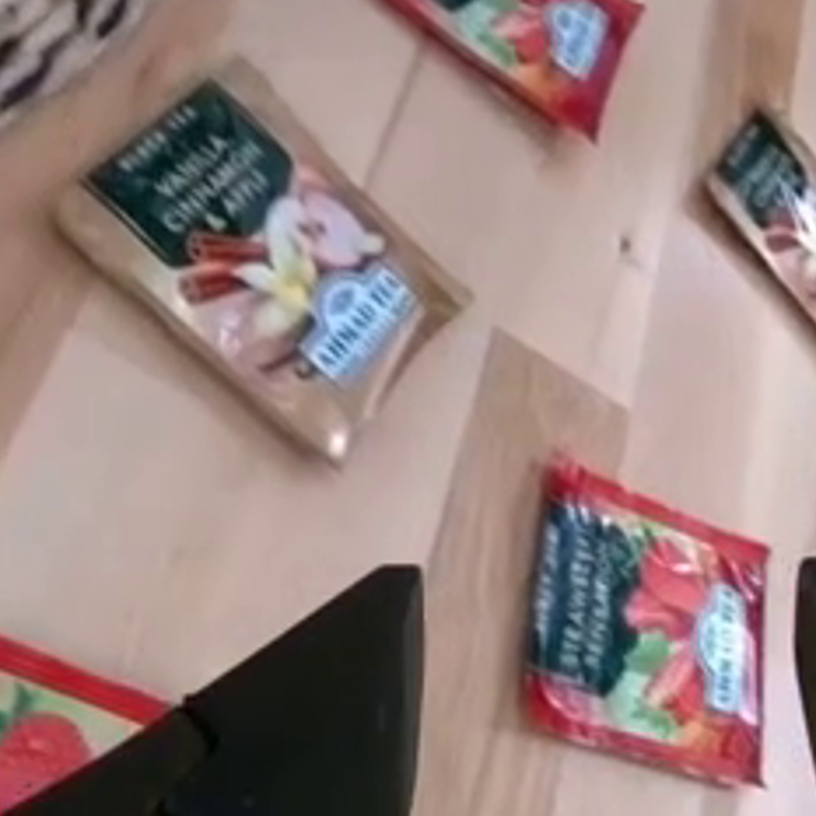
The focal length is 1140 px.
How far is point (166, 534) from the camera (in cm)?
21.4
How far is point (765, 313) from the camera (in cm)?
35.1
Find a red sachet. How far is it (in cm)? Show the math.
Position in the image: (653, 621)
Edges: (640, 763), (657, 501)
Apparent size = √((657 - 640)² + (763 - 501)²) = 263 px
Real size ≈ 6.6 cm
Distance from the camera = focal length · real size / apparent size = 1140 · 6.6 / 263 = 28.6 cm
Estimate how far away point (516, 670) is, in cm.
25.3
